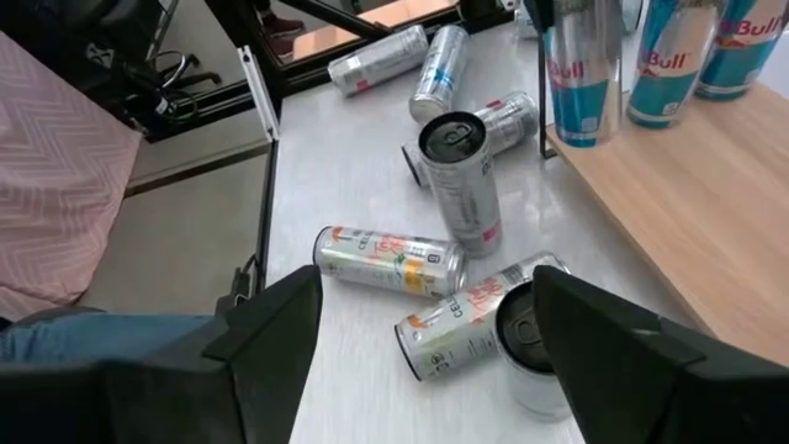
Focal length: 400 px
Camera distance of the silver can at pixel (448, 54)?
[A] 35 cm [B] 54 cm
B
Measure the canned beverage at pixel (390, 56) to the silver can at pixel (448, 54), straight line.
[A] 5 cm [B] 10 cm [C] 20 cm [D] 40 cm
B
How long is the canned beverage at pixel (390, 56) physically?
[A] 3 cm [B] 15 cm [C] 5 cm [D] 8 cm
B
